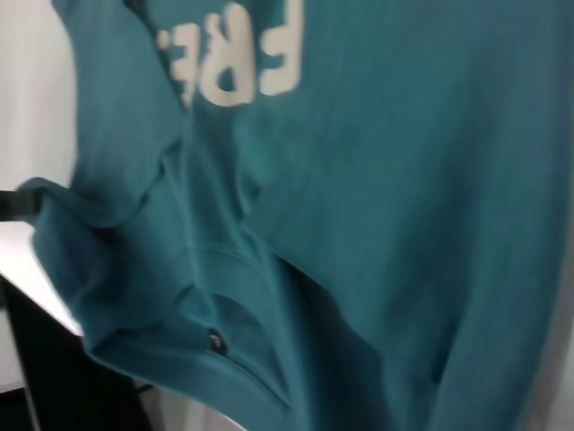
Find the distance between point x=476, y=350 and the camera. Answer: About 7.9 inches
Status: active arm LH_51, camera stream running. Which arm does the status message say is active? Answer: LH_51
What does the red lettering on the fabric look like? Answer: The lettering is off-white, not red.
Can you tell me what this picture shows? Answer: It shows a blurry close-up of a rumpled teal garment with pale printed letters on it.
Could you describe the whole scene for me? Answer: A teal garment with folds and creases fills most of the view, with large pale letters near the top that appear flipped. Part of the fabric is bunched up at the left, near a small dark object at the edge. Behind it are pale surfaces and a black area in the lower left corner.
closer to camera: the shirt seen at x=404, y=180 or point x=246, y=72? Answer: The shirt seen at x=404, y=180
